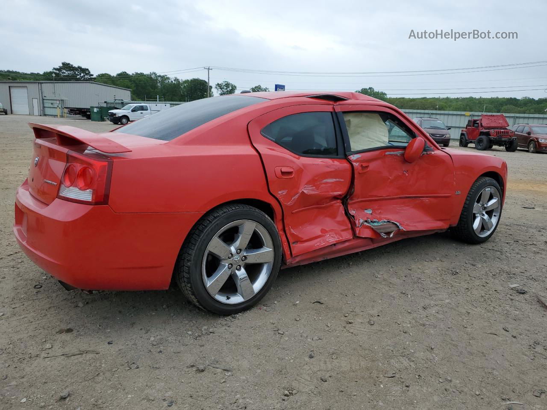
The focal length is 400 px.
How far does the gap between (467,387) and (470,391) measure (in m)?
0.03

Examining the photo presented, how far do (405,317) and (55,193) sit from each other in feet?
7.76

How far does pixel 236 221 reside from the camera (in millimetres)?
2594

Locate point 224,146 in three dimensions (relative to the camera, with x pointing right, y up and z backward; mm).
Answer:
(-324, 389, -2666)

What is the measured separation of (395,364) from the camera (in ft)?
7.46

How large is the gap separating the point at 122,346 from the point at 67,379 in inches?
13.8

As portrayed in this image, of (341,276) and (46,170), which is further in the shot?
(341,276)

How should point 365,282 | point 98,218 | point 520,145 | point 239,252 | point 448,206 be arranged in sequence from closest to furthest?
point 98,218
point 239,252
point 365,282
point 448,206
point 520,145

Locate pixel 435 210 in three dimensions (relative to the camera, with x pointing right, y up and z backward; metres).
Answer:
(1.60, -0.05, -3.98)

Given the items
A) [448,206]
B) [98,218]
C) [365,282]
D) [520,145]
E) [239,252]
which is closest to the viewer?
[98,218]

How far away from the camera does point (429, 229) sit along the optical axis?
12.9 ft

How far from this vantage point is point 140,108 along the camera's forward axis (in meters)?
33.2

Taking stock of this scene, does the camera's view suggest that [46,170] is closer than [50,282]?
Yes

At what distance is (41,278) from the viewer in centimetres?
313

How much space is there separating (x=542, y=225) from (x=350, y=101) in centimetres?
359

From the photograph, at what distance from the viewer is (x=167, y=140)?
2648 mm

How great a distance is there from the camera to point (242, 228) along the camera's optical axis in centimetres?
265

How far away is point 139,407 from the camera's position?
187 centimetres

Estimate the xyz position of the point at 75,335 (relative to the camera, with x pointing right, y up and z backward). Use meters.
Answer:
(-1.19, -0.78, -2.42)

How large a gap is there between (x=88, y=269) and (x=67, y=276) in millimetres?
120

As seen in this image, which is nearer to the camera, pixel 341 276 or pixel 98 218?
pixel 98 218

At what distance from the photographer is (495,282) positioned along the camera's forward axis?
3441mm

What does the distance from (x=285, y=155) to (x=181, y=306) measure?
1.30 metres
